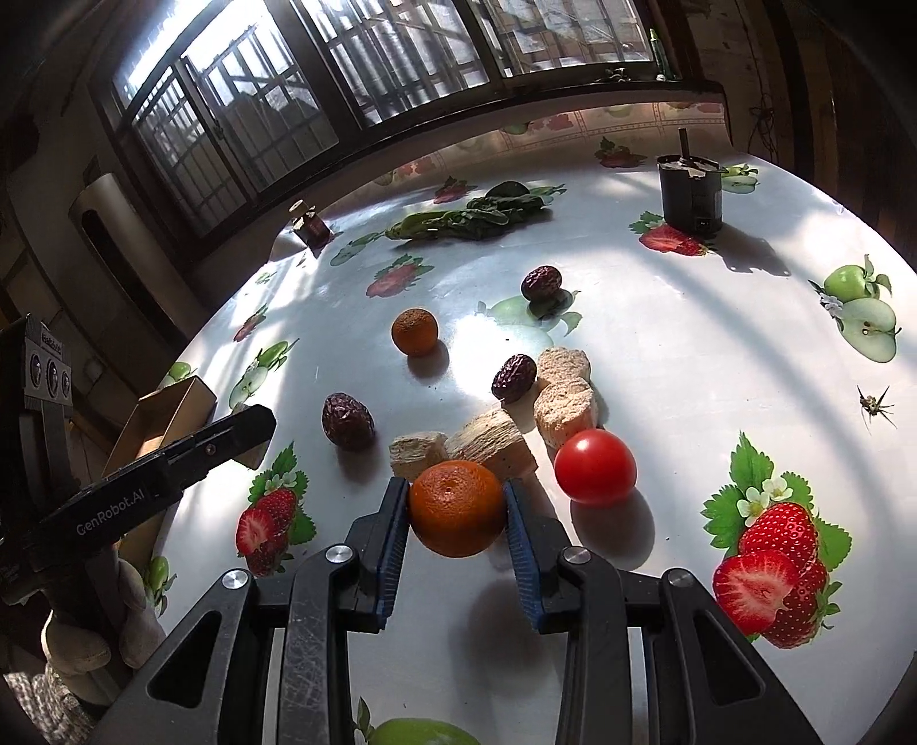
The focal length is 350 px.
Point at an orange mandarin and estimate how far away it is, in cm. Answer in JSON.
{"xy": [457, 509], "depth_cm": 9.9}
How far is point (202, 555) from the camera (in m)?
0.189
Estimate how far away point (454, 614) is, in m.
0.121
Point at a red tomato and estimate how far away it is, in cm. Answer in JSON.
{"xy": [595, 467], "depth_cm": 11.7}
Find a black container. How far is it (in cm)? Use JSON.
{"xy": [689, 195], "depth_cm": 20.0}
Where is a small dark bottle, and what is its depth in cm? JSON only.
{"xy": [311, 225], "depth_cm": 57.7}
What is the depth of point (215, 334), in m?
0.492
